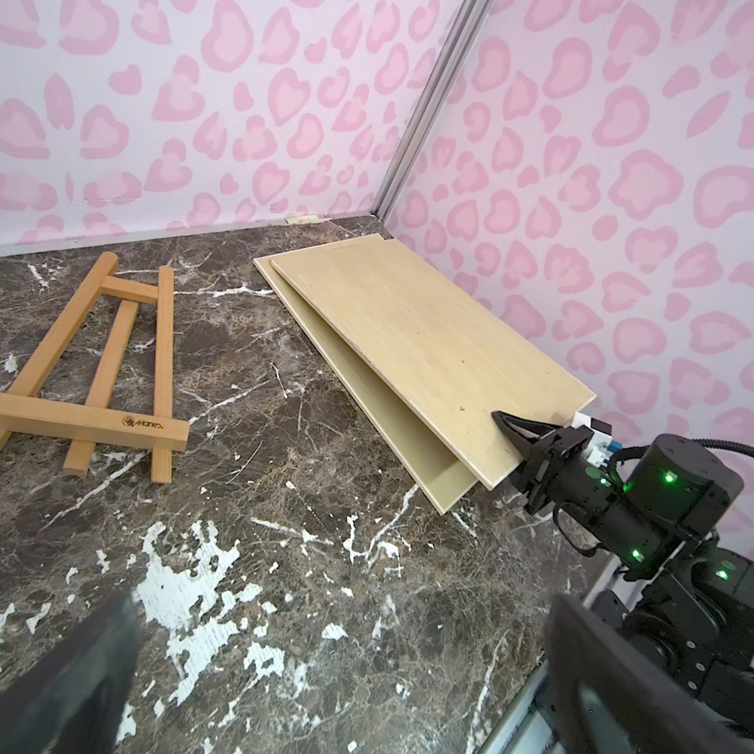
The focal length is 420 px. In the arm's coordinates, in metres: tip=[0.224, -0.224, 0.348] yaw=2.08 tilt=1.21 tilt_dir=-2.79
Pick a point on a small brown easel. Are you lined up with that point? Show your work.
Small brown easel: at (64, 418)
Spot straight below the gripper: (184, 720)
Gap right in the picture: about -0.158 m
Gap up in the picture: about 0.204 m
Picture right, in the arm's axes = (cos(yaw), sin(yaw)) = (cos(2.08), sin(2.08)) = (-0.487, 0.873)
Picture up, in the arm's axes = (-sin(yaw), cos(yaw)) = (-0.873, -0.487)
Move = gap right * picture right + gap up * picture up = -0.158 * (-0.487, 0.873) + 0.204 * (-0.873, -0.487) = (-0.101, -0.237) m
Goal = tip + move = (0.224, -0.224) + (-0.101, -0.237) = (0.123, -0.461) m
Distance to move = sqrt((-0.101)^2 + (-0.237)^2) = 0.258 m
Lined up (within 0.02 m)? 0.258 >= 0.02, so no
